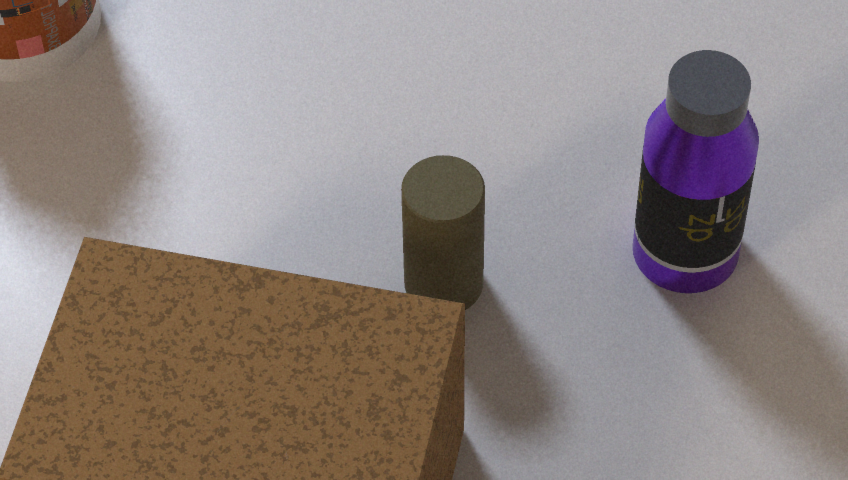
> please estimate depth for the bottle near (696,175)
862 millimetres
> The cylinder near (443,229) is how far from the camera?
871 millimetres
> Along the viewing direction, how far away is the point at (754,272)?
930 millimetres
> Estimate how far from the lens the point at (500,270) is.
932 millimetres
